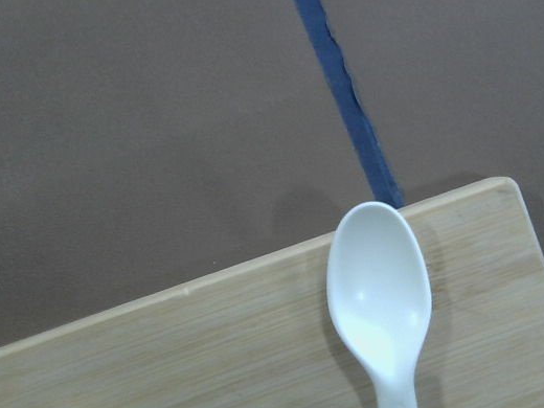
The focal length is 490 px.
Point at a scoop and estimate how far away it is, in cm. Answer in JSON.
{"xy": [378, 287], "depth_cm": 15.7}
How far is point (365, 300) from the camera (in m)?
0.16
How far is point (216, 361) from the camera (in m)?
0.16
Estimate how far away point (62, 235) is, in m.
0.18
